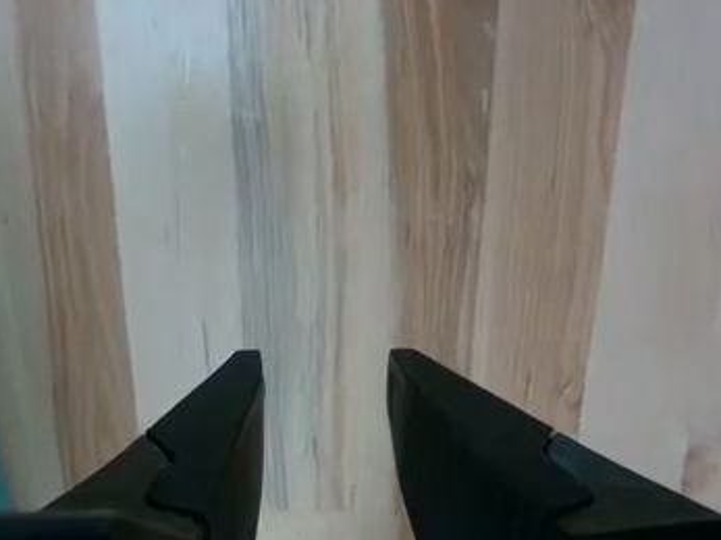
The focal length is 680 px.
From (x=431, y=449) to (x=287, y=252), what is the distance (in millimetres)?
163

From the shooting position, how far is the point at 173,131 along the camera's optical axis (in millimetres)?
225

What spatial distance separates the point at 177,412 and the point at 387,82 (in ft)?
0.56

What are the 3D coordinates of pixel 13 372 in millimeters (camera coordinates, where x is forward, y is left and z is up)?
(247, 136, -41)

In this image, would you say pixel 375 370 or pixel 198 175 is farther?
pixel 375 370

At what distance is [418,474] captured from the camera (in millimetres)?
92

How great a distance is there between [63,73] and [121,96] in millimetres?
21

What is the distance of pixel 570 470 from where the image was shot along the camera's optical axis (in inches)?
2.76

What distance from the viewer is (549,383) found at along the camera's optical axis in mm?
270

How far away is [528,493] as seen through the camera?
0.07 metres

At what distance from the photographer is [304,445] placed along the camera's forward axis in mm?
269

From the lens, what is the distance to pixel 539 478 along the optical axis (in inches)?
2.68

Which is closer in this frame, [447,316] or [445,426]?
[445,426]

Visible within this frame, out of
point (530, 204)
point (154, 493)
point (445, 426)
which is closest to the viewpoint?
point (154, 493)

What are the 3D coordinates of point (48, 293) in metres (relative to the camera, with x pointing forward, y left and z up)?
(0.239, 0.117, -0.009)

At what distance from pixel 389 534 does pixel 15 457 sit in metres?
0.16

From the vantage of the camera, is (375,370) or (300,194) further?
(375,370)

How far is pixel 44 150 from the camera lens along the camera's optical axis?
0.22 m

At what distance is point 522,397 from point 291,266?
10.3 cm

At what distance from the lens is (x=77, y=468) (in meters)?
0.26

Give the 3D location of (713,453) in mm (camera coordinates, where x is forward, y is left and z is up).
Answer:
(286, -137, -72)

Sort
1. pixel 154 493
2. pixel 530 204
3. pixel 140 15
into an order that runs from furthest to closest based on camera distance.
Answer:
1. pixel 530 204
2. pixel 140 15
3. pixel 154 493

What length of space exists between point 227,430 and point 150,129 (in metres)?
0.17
